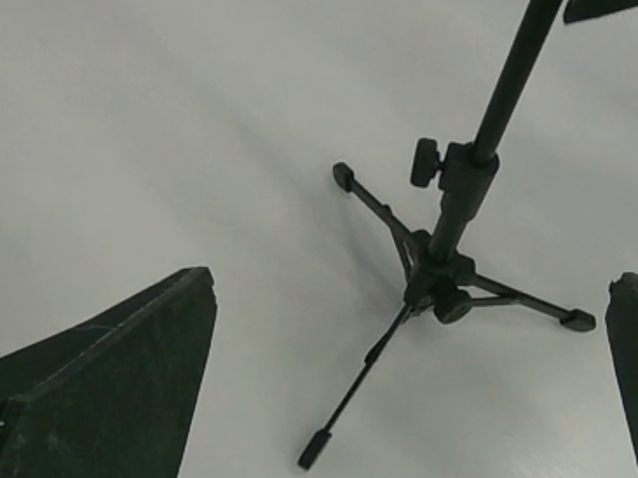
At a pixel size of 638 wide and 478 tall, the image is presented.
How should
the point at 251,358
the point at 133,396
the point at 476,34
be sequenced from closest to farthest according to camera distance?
the point at 133,396 < the point at 251,358 < the point at 476,34

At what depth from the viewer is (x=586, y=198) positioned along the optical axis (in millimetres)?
472

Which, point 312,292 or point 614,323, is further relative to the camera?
point 312,292

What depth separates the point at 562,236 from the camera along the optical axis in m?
0.454

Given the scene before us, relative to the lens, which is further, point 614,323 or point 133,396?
point 614,323

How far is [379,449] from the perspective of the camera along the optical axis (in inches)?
14.90

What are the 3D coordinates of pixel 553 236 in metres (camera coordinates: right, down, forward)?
(0.161, -0.002, 0.454)

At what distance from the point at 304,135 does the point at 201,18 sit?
0.138 m

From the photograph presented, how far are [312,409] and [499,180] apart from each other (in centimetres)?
20.8

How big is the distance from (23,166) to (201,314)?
356mm

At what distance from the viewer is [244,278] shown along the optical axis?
16.79 inches

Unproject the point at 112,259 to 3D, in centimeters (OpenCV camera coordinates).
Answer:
(-12.3, 1.1, 42.8)

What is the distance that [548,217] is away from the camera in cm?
46.2

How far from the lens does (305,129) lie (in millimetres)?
487

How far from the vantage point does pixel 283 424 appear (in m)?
0.383

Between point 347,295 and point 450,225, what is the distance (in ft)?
0.391

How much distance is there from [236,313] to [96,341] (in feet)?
1.014

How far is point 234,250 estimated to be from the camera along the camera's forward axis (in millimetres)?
436

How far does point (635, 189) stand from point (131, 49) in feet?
1.269

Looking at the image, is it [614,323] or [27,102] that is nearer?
[614,323]

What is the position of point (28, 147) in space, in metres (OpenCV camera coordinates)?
(-0.188, -0.060, 0.466)

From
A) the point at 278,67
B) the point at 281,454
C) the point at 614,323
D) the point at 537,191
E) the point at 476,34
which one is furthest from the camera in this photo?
the point at 476,34

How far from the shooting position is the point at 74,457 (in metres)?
0.096
